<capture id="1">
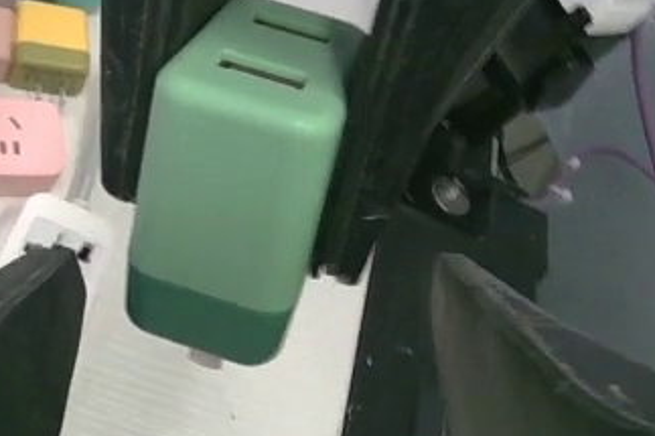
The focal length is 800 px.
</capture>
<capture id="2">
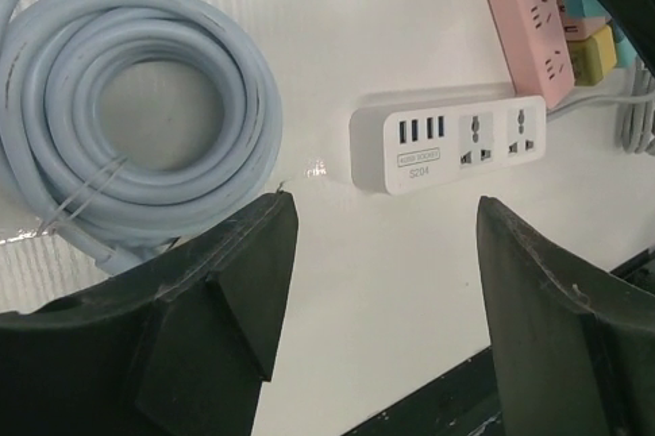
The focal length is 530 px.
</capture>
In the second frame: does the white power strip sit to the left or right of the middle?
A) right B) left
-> A
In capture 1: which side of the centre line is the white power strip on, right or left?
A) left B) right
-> A
